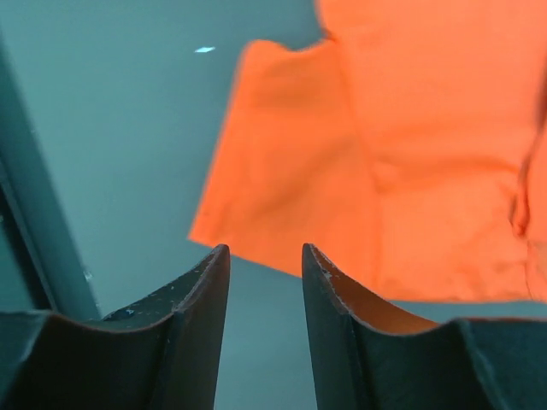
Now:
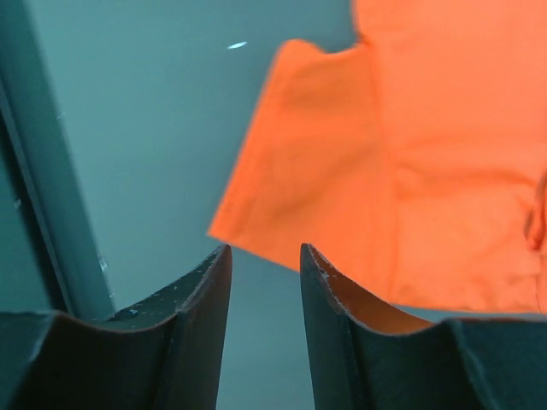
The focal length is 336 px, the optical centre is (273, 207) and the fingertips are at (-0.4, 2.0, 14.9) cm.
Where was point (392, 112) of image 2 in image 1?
[365, 106]
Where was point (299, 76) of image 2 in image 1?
[267, 76]
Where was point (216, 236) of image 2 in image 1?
[197, 240]
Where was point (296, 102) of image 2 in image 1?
[266, 102]
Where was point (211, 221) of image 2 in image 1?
[190, 226]
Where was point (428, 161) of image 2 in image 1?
[406, 152]
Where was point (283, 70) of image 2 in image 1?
[250, 71]
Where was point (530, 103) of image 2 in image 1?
[506, 89]
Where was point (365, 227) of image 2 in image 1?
[346, 223]
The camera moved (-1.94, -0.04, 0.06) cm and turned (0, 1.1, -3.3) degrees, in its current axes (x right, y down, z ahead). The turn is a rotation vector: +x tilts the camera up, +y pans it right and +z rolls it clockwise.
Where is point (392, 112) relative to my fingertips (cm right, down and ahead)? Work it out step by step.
Same point in image 1: (365, 106)
Lens distortion: small
With the camera's turn undone = (365, 106) rotated by (0, -1.1, 3.3) degrees = (364, 112)
Disparity in x = 364 - 392 = -28 px
Pixels from centre = 364 - 273 = 91 px
Depth = (focal length * move right - pixels from centre * move ahead) / disparity = (336 * (-1.94) - 91 * 0.06) / (-28) = (-651.84 - 5.46) / (-28) = -657.3 / (-28) = 23.5 cm
Right of the camera = (x - centre x) * depth / focal length = (392 - 273) * 23.5 / 336 = 8.3 cm
Down from the camera = (y - centre y) * depth / focal length = (112 - 207) * 23.5 / 336 = -6.6 cm
Offset = (right, down, depth) - fingertips = (8.3, -6.6, 23.5) - (-0.4, 2.0, 14.9) = (8.7, -8.6, 8.6) cm
Is that point where the fingertips would close? no
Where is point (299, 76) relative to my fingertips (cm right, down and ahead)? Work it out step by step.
Same point in image 1: (267, 76)
Lens distortion: small
With the camera's turn undone = (267, 76) rotated by (0, -1.1, 3.3) degrees = (268, 76)
Disparity in x = 268 - 299 = -31 px
Pixels from centre = 268 - 273 = -5 px
Depth = (focal length * move right - pixels from centre * move ahead) / disparity = (336 * (-1.94) - (-5) * 0.06) / (-31) = (-651.84 - (-0.3)) / (-31) = -651.54 / (-31) = 21.0 cm
Right of the camera = (x - centre x) * depth / focal length = (299 - 273) * 21.0 / 336 = 1.6 cm
Down from the camera = (y - centre y) * depth / focal length = (76 - 207) * 21.0 / 336 = -8.2 cm
Offset = (right, down, depth) - fingertips = (1.6, -8.2, 21.0) - (-0.4, 2.0, 14.9) = (2.0, -10.2, 6.1) cm
Is that point where the fingertips would close? no
